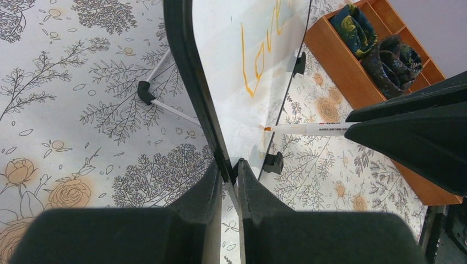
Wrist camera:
The vertical direction in the picture that takes the whiteboard located at column 248, row 31 to the marker located at column 313, row 128 is down.
The gripper lines up with the marker located at column 313, row 128 by moving to the right.
